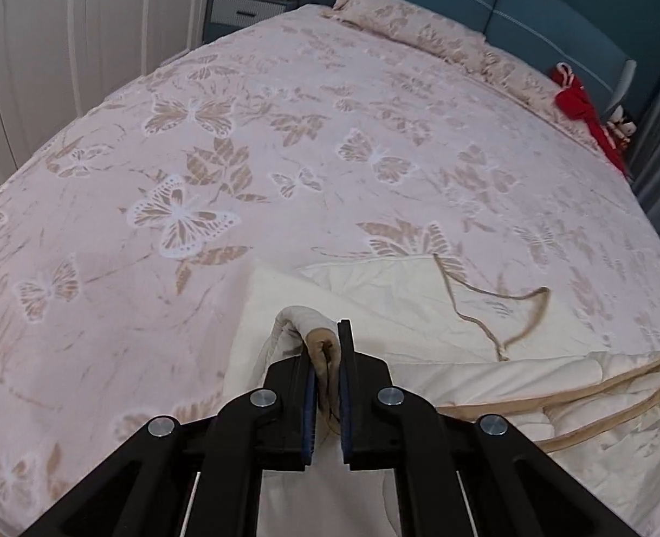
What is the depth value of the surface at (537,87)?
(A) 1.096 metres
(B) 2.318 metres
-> A
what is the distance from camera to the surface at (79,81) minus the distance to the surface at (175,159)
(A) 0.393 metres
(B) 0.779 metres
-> A
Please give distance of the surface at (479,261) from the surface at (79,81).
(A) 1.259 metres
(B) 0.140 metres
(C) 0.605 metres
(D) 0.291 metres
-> A
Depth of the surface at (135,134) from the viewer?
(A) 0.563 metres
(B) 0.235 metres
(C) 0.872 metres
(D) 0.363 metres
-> D
